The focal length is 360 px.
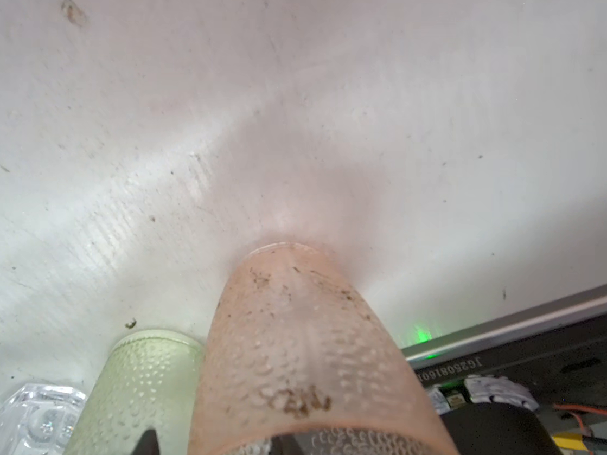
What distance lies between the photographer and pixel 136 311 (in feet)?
0.527

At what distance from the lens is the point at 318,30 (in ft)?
0.384

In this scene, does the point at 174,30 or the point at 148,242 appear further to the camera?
the point at 148,242

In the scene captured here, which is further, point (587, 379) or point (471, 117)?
point (587, 379)

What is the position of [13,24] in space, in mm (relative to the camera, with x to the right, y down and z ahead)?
(-87, -58, 94)

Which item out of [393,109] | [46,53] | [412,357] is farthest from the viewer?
[412,357]

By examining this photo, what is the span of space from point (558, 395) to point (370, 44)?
196 mm

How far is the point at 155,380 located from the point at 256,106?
11.2 centimetres

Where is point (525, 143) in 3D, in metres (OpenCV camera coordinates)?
(0.075, -0.027, 0.153)

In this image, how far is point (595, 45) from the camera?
139mm

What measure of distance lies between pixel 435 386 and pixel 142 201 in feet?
0.523

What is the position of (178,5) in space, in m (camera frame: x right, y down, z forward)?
(-0.037, -0.061, 0.104)

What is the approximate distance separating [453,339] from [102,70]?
205mm

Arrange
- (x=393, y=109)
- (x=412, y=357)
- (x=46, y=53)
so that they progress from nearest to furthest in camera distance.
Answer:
(x=46, y=53), (x=393, y=109), (x=412, y=357)

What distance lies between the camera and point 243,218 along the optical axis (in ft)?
0.477

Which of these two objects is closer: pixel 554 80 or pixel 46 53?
pixel 46 53

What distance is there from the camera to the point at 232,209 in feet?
0.467

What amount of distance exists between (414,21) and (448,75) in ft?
0.068

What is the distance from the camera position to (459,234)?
17.0 centimetres

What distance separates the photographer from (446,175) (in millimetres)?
154

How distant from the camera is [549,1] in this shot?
129 millimetres

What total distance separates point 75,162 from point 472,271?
171 mm

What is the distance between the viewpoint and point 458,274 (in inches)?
7.15
